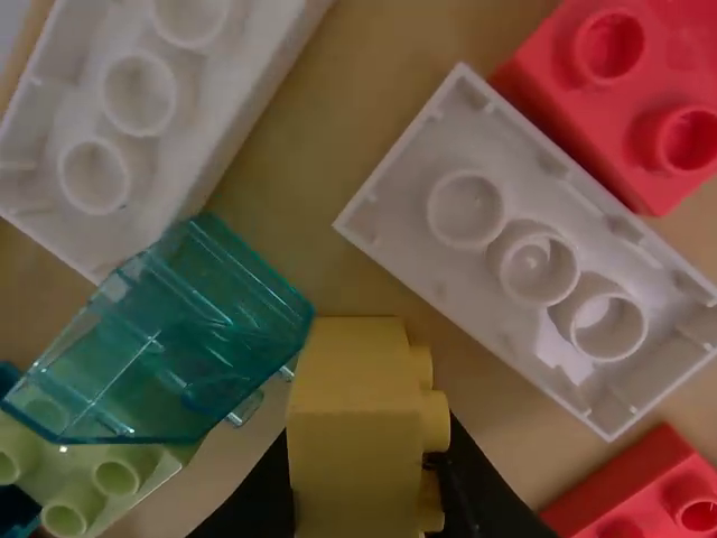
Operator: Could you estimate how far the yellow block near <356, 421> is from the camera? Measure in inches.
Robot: 2.3 inches
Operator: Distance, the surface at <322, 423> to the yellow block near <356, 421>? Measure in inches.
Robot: 0.2 inches
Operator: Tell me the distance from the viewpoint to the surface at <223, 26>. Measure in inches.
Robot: 2.7 inches
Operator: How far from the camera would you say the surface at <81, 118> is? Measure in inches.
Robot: 3.0 inches
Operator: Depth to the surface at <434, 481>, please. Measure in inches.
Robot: 2.8 inches
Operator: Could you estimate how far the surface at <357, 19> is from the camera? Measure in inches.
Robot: 3.0 inches
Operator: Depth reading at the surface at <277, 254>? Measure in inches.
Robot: 3.5 inches
